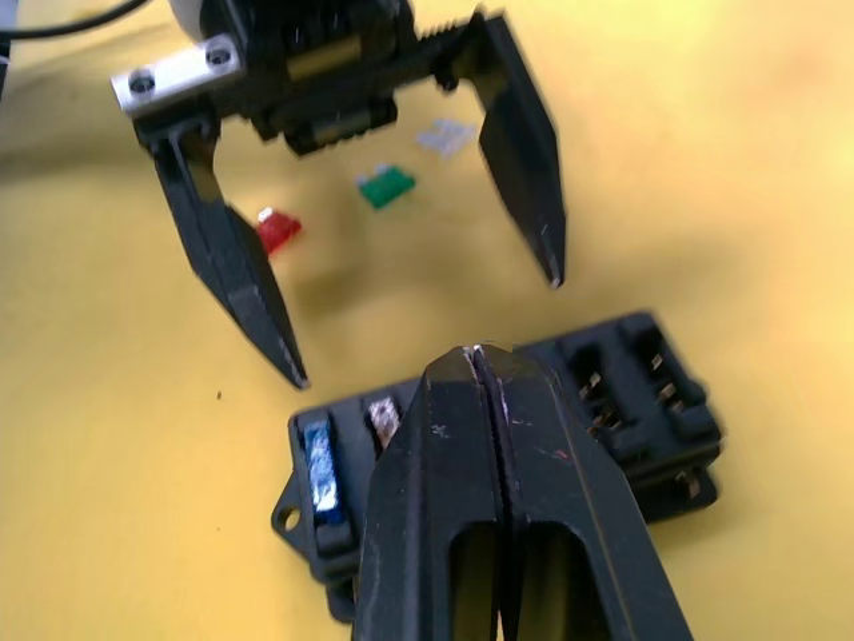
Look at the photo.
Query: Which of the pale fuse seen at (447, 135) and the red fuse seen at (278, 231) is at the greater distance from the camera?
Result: I'd go with the pale fuse.
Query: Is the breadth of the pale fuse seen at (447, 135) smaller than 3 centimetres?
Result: Yes.
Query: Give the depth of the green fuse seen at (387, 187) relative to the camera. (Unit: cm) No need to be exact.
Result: I'd estimate 19 centimetres.
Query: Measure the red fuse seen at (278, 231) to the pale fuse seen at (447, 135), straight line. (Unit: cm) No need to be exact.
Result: About 8 centimetres, straight-line.
